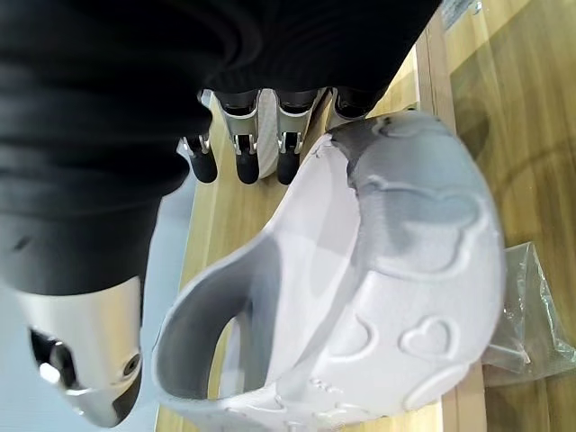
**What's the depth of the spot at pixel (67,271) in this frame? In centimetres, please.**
Approximately 6.3 centimetres.

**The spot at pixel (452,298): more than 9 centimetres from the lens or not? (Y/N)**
N.

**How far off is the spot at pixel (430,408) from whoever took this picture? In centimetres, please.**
Approximately 8.9 centimetres.

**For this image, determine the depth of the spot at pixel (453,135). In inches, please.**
Approximately 2.7 inches.

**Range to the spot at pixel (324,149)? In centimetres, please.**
Approximately 9.3 centimetres.

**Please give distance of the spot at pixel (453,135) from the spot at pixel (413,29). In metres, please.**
Approximately 0.031 metres.

